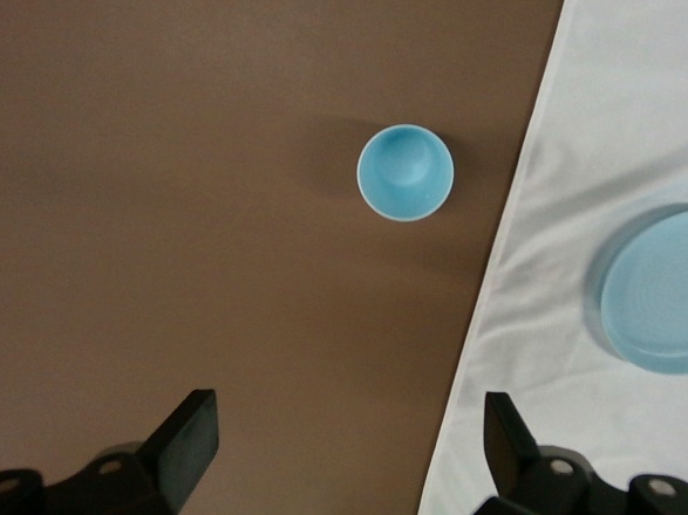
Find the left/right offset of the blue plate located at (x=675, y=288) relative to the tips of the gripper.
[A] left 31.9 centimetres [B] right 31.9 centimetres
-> [B] right 31.9 centimetres
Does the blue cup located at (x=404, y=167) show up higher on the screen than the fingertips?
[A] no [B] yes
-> [B] yes
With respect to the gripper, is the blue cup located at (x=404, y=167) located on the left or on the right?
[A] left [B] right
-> [B] right
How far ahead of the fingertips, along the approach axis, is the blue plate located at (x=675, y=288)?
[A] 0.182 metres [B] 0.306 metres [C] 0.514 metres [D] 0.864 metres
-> [B] 0.306 metres
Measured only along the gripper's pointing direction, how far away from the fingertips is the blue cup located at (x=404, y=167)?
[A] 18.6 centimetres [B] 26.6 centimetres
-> [B] 26.6 centimetres
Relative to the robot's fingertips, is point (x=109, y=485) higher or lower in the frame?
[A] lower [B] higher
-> [A] lower
